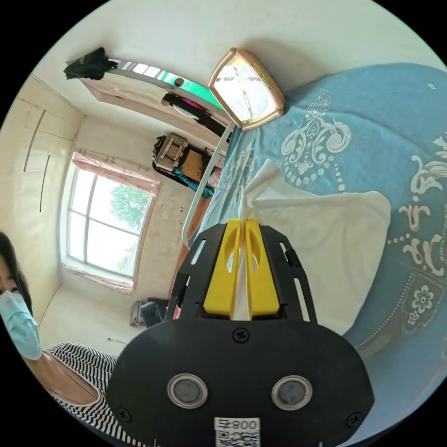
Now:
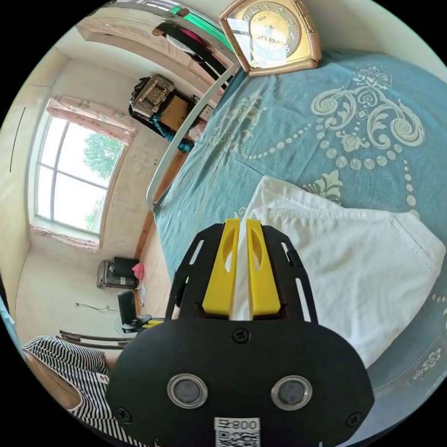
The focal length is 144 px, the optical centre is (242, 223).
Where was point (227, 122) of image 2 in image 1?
[234, 171]
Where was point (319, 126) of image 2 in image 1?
[286, 163]
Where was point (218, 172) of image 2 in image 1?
[233, 209]
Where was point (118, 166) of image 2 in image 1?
[149, 214]
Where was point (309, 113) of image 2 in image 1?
[280, 155]
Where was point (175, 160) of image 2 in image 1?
[199, 205]
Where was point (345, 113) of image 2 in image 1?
[299, 148]
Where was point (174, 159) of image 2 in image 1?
[198, 204]
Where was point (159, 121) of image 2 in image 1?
[181, 173]
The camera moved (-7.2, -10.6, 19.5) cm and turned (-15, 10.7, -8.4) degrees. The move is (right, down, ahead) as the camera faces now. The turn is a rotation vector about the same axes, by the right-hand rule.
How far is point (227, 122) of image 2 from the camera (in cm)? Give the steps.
Match in image 1: (234, 171)
Lens distortion: too large to triangulate
Depth ≈ 58.4 cm
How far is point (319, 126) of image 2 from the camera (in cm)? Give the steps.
Match in image 1: (286, 163)
Lens distortion: too large to triangulate
Depth ≈ 28.5 cm
